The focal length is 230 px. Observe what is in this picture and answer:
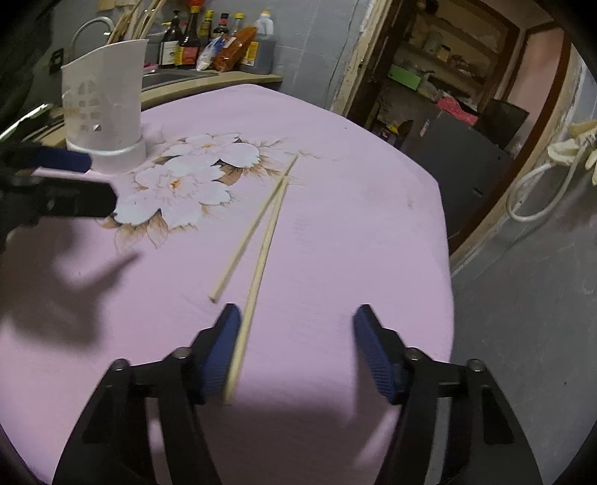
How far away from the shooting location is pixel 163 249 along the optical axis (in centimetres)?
13.3

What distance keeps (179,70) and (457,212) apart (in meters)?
1.433

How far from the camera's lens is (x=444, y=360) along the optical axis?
125 millimetres

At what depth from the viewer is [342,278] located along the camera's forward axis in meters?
0.152

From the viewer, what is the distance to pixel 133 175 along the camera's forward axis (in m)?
0.167

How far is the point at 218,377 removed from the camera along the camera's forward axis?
0.255 feet

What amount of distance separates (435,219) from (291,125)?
240 millimetres

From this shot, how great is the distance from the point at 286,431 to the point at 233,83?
68.3 cm

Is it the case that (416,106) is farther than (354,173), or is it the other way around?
(416,106)

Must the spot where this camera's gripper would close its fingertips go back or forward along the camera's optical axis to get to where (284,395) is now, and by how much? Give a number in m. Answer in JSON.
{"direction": "back", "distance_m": 0.033}

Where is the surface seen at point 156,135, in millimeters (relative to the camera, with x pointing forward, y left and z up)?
(222, 174, 142)

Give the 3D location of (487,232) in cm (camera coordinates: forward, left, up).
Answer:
(65.8, -73.8, 6.5)

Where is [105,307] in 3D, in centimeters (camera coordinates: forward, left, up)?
(9.5, 11.1, -3.4)

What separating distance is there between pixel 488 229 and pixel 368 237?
0.825m

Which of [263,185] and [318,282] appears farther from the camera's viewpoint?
[263,185]

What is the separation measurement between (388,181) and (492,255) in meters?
0.790

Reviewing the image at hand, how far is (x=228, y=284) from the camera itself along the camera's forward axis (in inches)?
5.11

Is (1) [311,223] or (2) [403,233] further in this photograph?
(2) [403,233]

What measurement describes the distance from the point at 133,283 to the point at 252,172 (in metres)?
0.147

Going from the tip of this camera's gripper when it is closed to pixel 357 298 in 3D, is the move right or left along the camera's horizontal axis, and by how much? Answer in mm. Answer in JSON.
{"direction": "right", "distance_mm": 39}

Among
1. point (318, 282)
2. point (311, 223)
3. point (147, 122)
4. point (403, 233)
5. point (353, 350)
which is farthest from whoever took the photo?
point (147, 122)

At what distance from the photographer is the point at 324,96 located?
65.9cm

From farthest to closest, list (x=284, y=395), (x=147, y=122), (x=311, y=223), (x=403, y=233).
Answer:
1. (x=147, y=122)
2. (x=403, y=233)
3. (x=311, y=223)
4. (x=284, y=395)

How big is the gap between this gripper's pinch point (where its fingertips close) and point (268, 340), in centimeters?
2.5

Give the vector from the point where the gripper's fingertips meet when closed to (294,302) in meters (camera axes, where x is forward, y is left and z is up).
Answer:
(0.003, 0.002, 0.005)

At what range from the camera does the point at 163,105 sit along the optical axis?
0.956ft

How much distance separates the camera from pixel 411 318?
0.143 m
